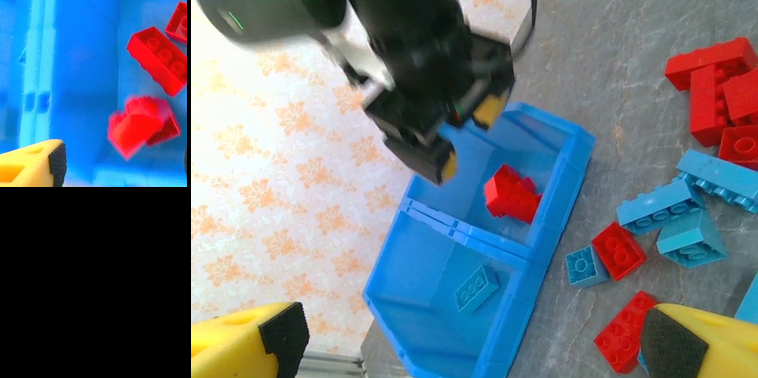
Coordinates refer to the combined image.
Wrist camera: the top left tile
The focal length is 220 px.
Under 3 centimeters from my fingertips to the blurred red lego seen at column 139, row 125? no
